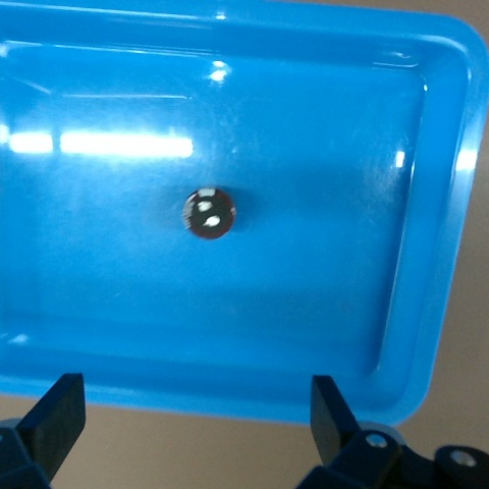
Q1. The tray at pixel x=77, y=265 lands on which side, right or left, if the image is flipped top-to-bottom?
A1. left

Q2. Viewed in portrait after a clockwise quarter-turn, does the tray at pixel x=77, y=265 lie toward the top or bottom?
A2. top

